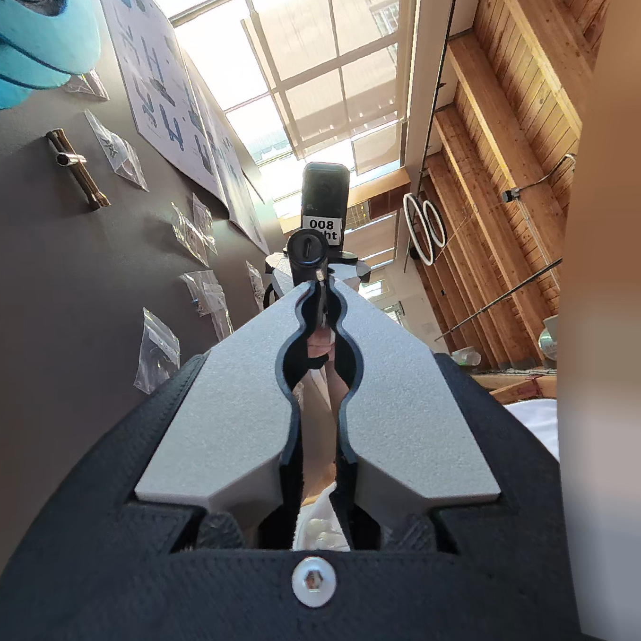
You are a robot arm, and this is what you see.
Of point (531,514) and point (341,310), the one sitting further away is point (341,310).
The z-distance from the camera to point (219,230) is 19in.
From point (219,230) to point (496,138) it is 177in.
distance from point (463,64) to point (341,310) is roughly 207in
